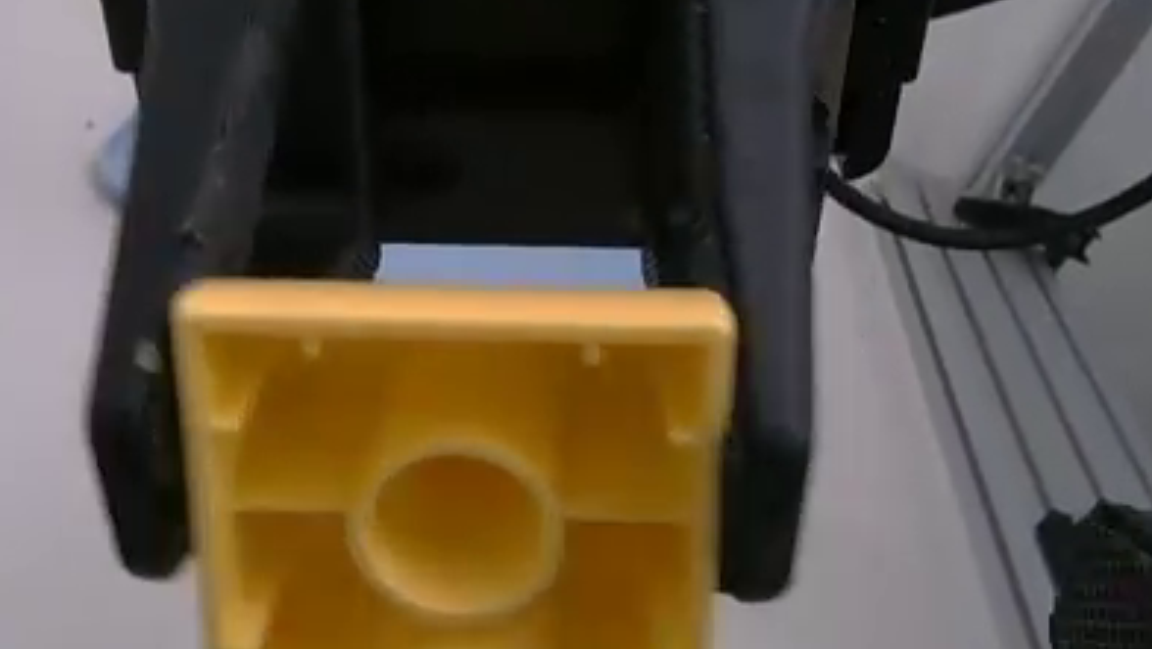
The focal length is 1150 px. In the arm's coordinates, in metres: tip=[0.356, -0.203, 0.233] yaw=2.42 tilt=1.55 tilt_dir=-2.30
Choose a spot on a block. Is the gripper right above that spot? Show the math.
Block: pixel (459, 574)
Going straight down, the gripper lands at: (516, 576)
Gap right in the image ≈ -0.010 m
Gap up in the image ≈ -0.022 m
Image right, in the arm's axes = (cos(yaw), sin(yaw)) = (cos(2.42), sin(2.42)) = (-0.751, 0.661)
Image up, in the arm's axes = (-sin(yaw), cos(yaw)) = (-0.661, -0.751)
Move = gap right × image right + gap up × image up = -0.010 × (-0.751, 0.661) + (-0.022) × (-0.661, -0.751) = (0.022, 0.010) m
New position = tip + move = (0.356, -0.203) + (0.022, 0.010) = (0.378, -0.193) m
Distance to move = √(0.022² + 0.010²) = 0.024 m
Lined up (within 0.02 m)? 0.024 ≥ 0.02, so no
